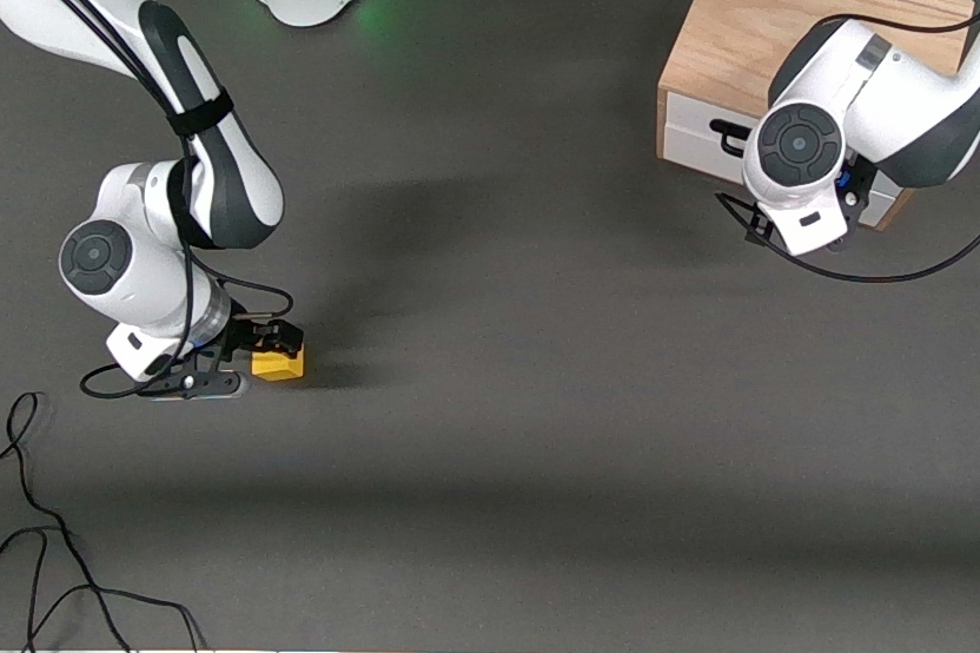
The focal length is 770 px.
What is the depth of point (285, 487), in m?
1.006
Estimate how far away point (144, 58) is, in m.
0.689
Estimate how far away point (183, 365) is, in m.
0.849
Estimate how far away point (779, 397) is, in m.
1.027
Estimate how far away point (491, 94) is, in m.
1.212
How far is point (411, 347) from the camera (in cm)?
107.2
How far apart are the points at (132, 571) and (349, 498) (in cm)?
28.6
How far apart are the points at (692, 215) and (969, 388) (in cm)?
43.8
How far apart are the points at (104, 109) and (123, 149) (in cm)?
8.7
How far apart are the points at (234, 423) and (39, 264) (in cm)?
41.7
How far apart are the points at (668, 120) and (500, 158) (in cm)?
28.3
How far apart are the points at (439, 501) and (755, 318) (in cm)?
48.8
